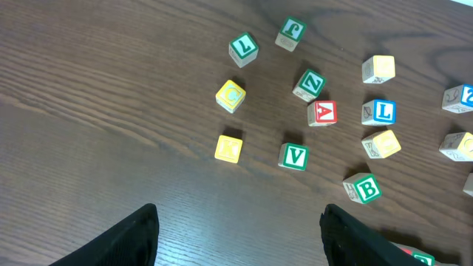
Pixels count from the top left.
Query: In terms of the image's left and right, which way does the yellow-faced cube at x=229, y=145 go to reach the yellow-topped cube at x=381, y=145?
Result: Right
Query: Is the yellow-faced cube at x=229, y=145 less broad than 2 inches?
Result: Yep
